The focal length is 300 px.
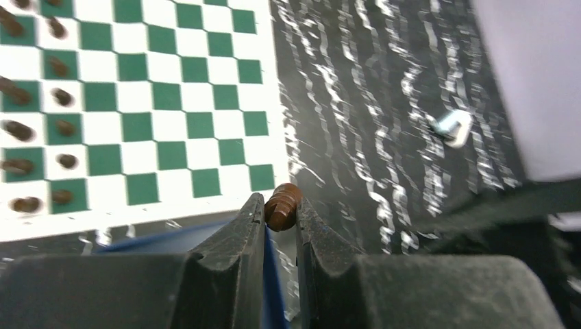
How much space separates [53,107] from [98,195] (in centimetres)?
10.9

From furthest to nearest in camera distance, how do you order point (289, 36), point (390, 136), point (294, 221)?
point (390, 136) > point (289, 36) > point (294, 221)

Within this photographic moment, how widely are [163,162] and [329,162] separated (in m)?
0.23

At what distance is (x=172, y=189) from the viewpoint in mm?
358

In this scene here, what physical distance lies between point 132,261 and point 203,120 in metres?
0.37

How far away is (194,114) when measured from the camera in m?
0.38

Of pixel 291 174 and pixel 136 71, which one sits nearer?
pixel 136 71

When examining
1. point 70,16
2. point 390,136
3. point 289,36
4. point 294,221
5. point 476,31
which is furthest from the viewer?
point 476,31

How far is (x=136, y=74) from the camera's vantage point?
35.7 centimetres

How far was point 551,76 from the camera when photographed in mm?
549

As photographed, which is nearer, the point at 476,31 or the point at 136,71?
the point at 136,71

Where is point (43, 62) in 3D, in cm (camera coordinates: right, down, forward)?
(-26.8, -11.7, 32.4)

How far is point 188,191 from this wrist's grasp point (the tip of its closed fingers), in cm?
24.6

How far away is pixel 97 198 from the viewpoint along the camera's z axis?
32.9 cm

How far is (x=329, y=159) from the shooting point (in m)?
0.44

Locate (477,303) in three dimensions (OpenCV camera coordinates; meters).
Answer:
(0.020, 0.014, 0.030)

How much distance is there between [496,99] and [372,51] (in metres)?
0.31

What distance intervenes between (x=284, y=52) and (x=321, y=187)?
0.674 ft

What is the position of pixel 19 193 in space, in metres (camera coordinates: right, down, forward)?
(-0.276, 0.027, 0.304)

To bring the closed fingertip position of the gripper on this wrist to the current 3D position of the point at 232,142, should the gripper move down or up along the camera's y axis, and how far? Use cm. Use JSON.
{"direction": "up", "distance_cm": 5.1}

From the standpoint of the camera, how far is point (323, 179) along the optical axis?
43.6 centimetres

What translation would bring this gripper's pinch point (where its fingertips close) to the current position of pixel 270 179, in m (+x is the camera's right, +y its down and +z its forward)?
(-0.017, -0.001, 0.256)

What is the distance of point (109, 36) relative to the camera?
13.82 inches

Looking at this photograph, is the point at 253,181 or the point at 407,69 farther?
the point at 407,69

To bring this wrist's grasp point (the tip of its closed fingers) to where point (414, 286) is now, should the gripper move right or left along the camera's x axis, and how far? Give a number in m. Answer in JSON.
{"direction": "right", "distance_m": 0.016}

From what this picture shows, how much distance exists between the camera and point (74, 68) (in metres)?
0.33

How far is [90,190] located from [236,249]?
12.60 inches
